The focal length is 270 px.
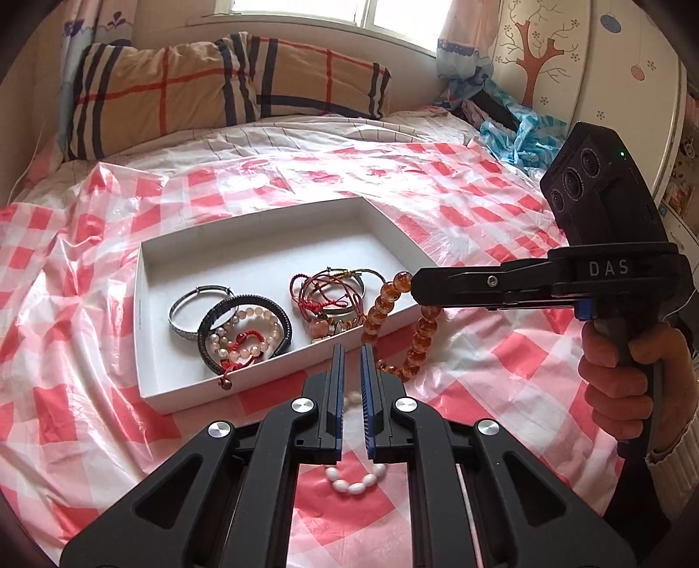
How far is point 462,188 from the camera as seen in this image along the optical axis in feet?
1.834

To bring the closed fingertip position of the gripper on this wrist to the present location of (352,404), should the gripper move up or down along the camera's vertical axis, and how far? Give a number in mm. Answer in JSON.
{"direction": "down", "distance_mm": 56}

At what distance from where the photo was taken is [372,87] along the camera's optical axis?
0.876 meters

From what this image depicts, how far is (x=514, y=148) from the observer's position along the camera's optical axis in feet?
2.806

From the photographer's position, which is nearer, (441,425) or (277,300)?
(441,425)

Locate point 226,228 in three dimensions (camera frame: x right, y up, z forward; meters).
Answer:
(-0.138, 0.064, 0.281)

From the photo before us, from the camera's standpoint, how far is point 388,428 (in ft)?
0.237

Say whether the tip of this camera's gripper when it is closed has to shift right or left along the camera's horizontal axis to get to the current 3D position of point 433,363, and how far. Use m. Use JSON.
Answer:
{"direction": "right", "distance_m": 0.078}

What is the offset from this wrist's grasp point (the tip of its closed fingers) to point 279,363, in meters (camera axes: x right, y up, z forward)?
(-0.048, -0.021, 0.049)

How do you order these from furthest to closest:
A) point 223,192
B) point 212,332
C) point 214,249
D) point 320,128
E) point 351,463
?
point 320,128 > point 223,192 > point 214,249 > point 212,332 > point 351,463

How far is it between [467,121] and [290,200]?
4.089 feet

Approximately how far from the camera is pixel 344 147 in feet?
2.039

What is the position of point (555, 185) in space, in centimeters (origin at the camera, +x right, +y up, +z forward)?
(15.3, 7.3, 14.4)

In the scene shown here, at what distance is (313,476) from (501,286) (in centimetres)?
16.0

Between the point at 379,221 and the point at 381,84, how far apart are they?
0.941 meters

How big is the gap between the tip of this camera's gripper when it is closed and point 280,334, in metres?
0.106

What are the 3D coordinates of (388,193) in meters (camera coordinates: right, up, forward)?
(0.072, 0.164, 0.460)

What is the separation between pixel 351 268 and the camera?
30.2 centimetres

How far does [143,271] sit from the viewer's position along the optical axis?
224 mm

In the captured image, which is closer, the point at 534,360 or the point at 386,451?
the point at 386,451

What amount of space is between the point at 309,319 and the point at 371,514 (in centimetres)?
16.7

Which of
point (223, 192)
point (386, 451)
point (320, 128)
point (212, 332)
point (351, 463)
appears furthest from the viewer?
point (320, 128)

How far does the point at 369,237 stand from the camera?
350mm

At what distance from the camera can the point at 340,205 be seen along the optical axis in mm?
346

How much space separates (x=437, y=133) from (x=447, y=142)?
0.329ft

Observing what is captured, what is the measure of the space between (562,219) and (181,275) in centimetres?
35.3

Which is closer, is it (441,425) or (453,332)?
(441,425)
